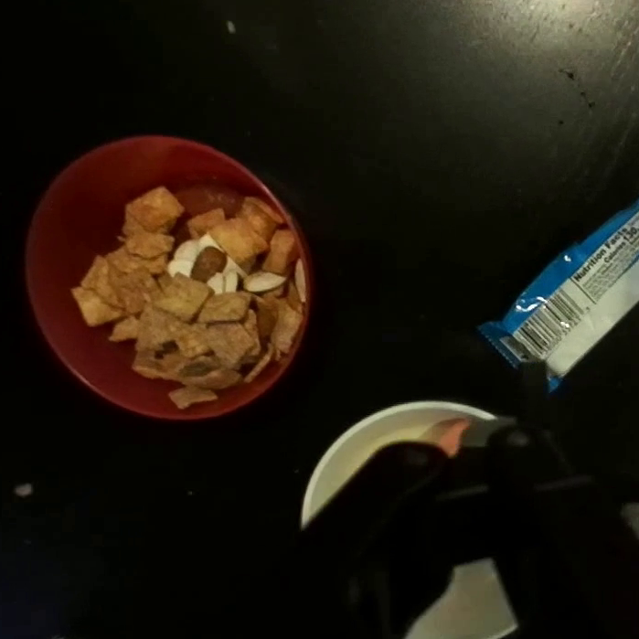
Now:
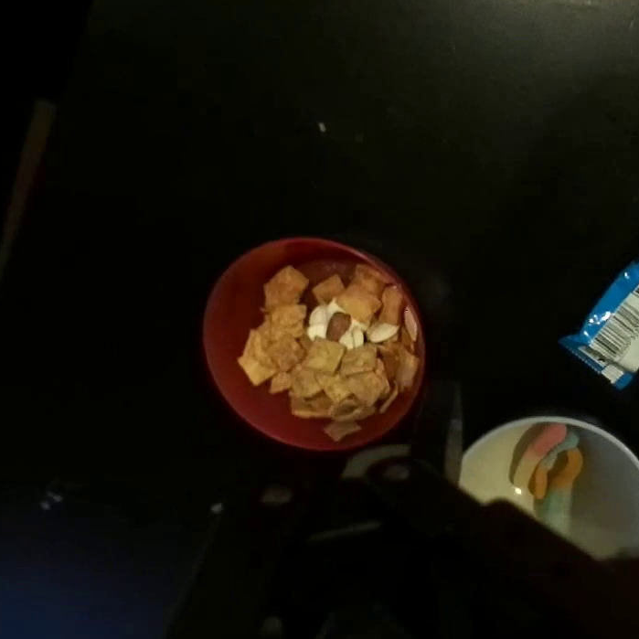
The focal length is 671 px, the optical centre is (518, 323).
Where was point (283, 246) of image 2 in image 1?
[157, 153]
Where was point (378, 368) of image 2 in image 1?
[249, 321]
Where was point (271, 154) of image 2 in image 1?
[164, 53]
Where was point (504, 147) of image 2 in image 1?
[443, 89]
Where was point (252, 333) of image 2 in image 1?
[98, 260]
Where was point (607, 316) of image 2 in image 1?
[537, 304]
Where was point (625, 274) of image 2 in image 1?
[565, 256]
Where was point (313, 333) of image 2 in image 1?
[174, 268]
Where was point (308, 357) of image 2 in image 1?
[162, 297]
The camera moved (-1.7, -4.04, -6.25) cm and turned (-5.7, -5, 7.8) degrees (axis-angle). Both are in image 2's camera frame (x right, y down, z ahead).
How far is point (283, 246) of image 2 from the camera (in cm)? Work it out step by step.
Same point in image 1: (157, 153)
Lens distortion: small
Corrected for the turn = (157, 153) rotated by (5.7, 5, -7.8) degrees = (197, 136)
Disparity in y = 136 − 246 = -110 px
Pixels from centre = 136 − 323 = -187 px
Depth = (focal length × move down − pixels from centre × move ahead) ÷ disparity = (671 × (-4.04) − (-187) × (-6.25)) ÷ (-110) = (-2710.84 − 1168.75) ÷ (-110) = -3879.59 ÷ (-110) = 35.3 cm
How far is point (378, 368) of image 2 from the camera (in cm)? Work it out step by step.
Same point in image 1: (249, 321)
Lens distortion: small
Corrected for the turn = (249, 321) rotated by (5.7, 5, -7.8) degrees = (312, 287)
Disparity in y = 287 − 368 = -81 px
Pixels from centre = 287 − 323 = -36 px
Depth = (focal length × move down − pixels from centre × move ahead) ÷ disparity = (671 × (-4.04) − (-36) × (-6.25)) ÷ (-81) = (-2710.84 − 225) ÷ (-81) = -2935.84 ÷ (-81) = 36.2 cm
